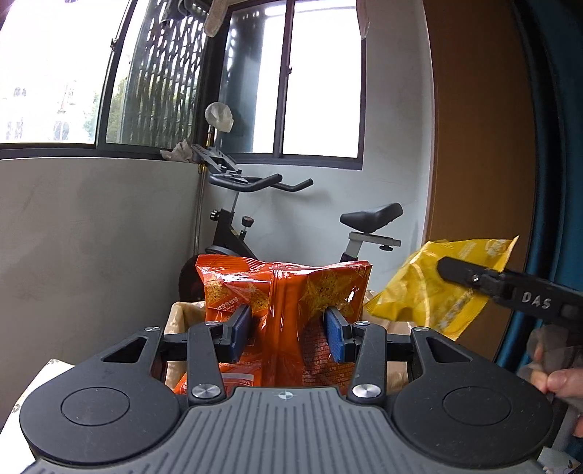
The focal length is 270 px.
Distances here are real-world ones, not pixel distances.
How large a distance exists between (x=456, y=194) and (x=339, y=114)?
2.841 ft

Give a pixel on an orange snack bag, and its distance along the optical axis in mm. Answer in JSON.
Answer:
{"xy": [288, 309], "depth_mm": 122}

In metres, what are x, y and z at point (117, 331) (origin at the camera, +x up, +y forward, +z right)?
(-0.365, 0.950, -0.728)

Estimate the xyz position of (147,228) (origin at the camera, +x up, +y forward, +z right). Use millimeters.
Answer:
(73, 1056, -603)

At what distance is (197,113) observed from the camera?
1.458 m

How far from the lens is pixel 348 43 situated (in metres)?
1.149

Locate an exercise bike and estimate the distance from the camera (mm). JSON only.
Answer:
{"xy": [228, 233], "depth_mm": 1096}

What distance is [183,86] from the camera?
4.347ft

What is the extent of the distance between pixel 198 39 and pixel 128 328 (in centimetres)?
170.7

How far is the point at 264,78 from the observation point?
1366mm

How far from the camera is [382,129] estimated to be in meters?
1.098

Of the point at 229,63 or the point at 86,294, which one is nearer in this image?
the point at 86,294

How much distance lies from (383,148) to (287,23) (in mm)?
1022

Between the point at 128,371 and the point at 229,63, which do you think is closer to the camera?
the point at 128,371

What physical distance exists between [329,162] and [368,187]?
224 mm

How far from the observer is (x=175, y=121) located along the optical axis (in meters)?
1.348

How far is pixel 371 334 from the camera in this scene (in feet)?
0.302

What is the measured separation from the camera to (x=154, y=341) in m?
0.082

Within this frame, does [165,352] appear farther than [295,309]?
No
